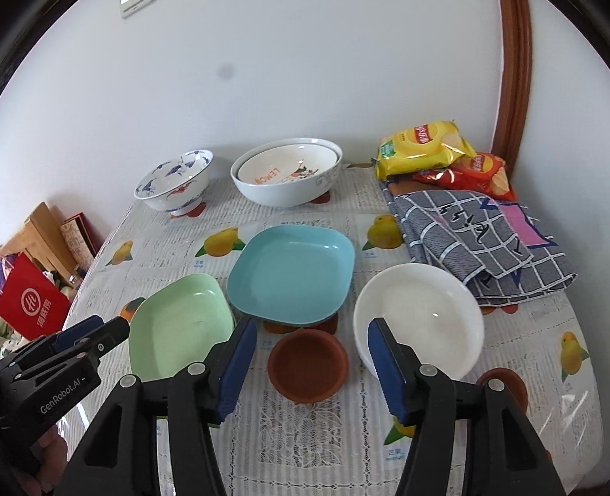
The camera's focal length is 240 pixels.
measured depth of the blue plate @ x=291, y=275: 30.4 centimeters
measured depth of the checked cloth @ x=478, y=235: 27.5 centimeters
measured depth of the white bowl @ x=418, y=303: 22.2 centimeters
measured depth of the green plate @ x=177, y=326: 26.1 centimeters
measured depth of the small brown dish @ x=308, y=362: 21.0 centimeters
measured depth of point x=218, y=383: 6.6 centimeters
